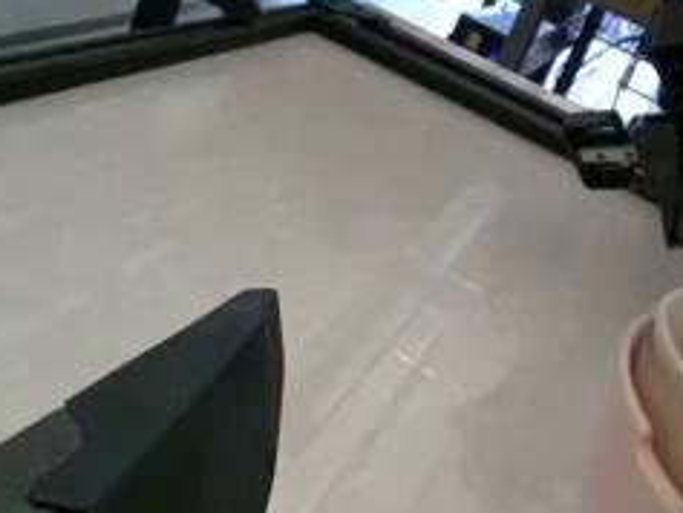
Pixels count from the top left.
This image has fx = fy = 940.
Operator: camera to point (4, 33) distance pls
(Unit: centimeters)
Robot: 277.5cm
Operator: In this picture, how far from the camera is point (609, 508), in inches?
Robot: 10.8in
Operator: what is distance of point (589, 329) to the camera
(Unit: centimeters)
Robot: 52.0cm
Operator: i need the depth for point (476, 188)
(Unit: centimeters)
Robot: 64.3cm
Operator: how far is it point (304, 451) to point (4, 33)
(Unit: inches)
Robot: 106.7in
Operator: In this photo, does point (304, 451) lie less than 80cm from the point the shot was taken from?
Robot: yes
